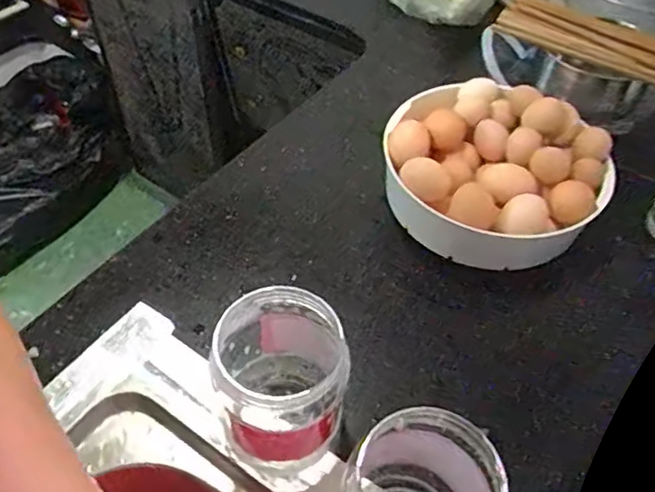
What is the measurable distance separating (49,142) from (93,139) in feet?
0.418

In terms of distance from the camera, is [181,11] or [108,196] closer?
[181,11]

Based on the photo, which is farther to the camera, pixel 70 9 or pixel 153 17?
pixel 70 9

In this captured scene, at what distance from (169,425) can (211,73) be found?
2.855ft

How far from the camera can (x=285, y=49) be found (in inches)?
39.56

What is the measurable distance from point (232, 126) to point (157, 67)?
0.202 meters

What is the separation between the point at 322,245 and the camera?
601 millimetres

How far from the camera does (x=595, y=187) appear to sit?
55.1 cm

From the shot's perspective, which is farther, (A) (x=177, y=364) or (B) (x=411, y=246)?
(B) (x=411, y=246)

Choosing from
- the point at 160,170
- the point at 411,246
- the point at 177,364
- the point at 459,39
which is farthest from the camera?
the point at 160,170

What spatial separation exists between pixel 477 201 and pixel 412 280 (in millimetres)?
96

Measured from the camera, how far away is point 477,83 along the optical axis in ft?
2.065

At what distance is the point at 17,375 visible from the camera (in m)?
0.322

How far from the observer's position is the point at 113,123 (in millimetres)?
1641

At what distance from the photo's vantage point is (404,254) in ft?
1.920

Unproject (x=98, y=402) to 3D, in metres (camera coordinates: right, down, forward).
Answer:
(-0.191, 0.130, 0.489)

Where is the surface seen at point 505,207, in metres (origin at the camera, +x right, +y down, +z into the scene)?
(0.165, -0.035, 0.544)

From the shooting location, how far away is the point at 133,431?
0.486 m

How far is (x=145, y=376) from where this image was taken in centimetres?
49.5

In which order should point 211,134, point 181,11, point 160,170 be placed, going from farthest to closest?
1. point 160,170
2. point 211,134
3. point 181,11

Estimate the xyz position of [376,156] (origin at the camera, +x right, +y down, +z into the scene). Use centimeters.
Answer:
(5.6, -10.2, 67.2)

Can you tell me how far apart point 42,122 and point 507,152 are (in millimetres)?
1479

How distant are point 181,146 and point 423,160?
95.9 cm
